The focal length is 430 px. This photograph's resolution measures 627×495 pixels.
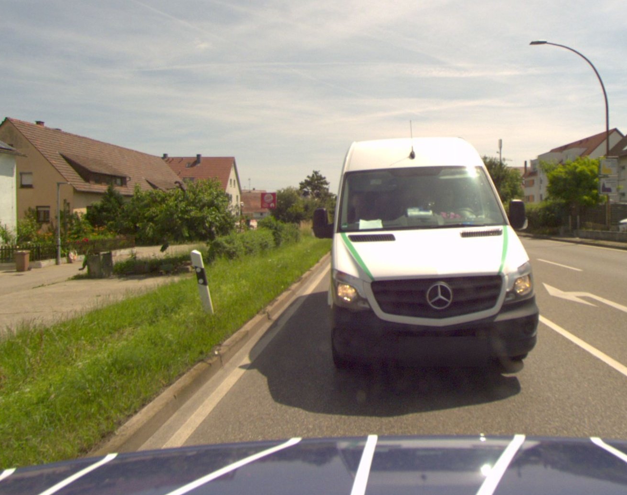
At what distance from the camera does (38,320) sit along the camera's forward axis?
1072cm

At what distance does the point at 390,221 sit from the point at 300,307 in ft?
10.7

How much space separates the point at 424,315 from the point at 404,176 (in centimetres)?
190

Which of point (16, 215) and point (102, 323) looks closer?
point (102, 323)

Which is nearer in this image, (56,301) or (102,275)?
(56,301)

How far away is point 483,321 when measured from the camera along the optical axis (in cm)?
344

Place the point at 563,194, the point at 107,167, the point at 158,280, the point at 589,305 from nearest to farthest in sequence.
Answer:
the point at 589,305, the point at 158,280, the point at 563,194, the point at 107,167

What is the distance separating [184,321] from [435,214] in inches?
164

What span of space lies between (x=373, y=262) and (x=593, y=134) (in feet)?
242

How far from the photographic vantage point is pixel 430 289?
3.51 m

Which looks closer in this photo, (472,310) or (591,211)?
(472,310)

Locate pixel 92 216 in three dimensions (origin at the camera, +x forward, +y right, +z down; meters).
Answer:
(37.00, -16.84, -2.59)

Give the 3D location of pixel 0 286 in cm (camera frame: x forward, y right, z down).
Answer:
(1767, -1104, 130)

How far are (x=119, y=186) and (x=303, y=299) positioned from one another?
132 ft

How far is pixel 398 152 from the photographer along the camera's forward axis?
17.6 feet

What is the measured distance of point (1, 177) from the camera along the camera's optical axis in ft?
103

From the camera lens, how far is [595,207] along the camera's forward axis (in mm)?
22553

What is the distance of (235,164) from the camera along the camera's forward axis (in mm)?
75525

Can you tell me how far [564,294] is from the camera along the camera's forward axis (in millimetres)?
7956

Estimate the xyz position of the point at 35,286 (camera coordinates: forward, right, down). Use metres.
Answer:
(17.36, -9.71, 1.31)

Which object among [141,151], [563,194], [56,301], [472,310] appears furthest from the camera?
[141,151]

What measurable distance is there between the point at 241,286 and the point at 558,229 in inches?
840

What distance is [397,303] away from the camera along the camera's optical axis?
3600 mm
